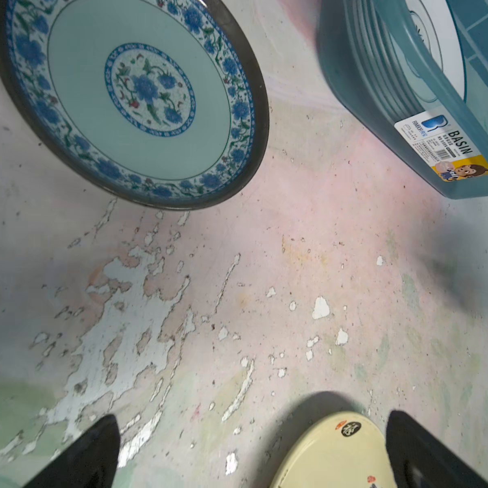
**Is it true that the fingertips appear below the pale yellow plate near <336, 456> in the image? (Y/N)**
N.

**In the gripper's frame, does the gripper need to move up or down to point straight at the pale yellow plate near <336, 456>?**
For pointing at the pale yellow plate near <336, 456>, the required vertical shift in the end effector's frame is down.

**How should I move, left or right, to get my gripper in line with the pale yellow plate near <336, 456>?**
Right, no doubt.

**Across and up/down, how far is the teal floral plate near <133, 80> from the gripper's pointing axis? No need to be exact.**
It's 7 cm to the left and 11 cm up.

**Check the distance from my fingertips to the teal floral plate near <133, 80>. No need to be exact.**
I'd put it at 18 cm.

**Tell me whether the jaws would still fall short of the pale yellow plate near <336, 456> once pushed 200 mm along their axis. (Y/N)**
N

